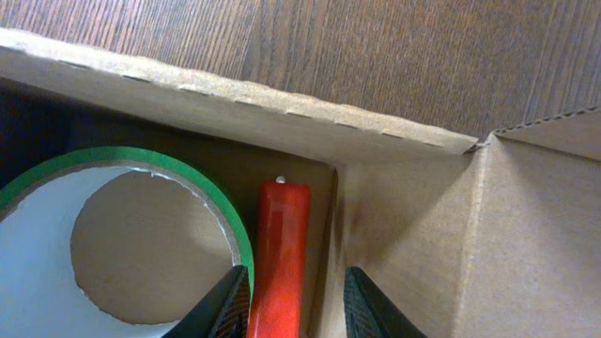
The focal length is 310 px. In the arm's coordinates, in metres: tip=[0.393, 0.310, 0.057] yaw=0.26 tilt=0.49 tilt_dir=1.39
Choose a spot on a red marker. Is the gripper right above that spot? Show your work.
Red marker: at (285, 201)
Spot straight below the gripper: (280, 252)
Gap right in the picture ≈ 0.003 m
Gap up in the picture ≈ 0.021 m
Picture right, in the arm's axes = (cos(yaw), sin(yaw)) = (cos(0.26), sin(0.26)) = (0.966, 0.257)
Picture up, in the arm's axes = (-sin(yaw), cos(yaw)) = (-0.257, 0.966)
Move = gap right × picture right + gap up × picture up = 0.003 × (0.966, 0.257) + 0.021 × (-0.257, 0.966) = (-0.002, 0.021) m
Goal = tip + move = (0.393, 0.310) + (-0.002, 0.021) = (0.391, 0.331) m
Length of the move = √((-0.002)² + 0.021²) = 0.021 m
Lined up (within 0.02 m)? 0.021 ≥ 0.02, so no
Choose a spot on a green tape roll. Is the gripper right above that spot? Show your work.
Green tape roll: at (109, 158)
Spot straight below the gripper: (280, 252)
Gap right in the picture ≈ -0.058 m
Gap up in the picture ≈ 0.038 m
Picture right, in the arm's axes = (cos(yaw), sin(yaw)) = (cos(0.26), sin(0.26)) = (0.966, 0.257)
Picture up, in the arm's axes = (-sin(yaw), cos(yaw)) = (-0.257, 0.966)
Move = gap right × picture right + gap up × picture up = -0.058 × (0.966, 0.257) + 0.038 × (-0.257, 0.966) = (-0.066, 0.022) m
Goal = tip + move = (0.393, 0.310) + (-0.066, 0.022) = (0.327, 0.332) m
Length of the move = √((-0.066)² + 0.022²) = 0.070 m
Lined up (within 0.02 m)? 0.070 ≥ 0.02, so no
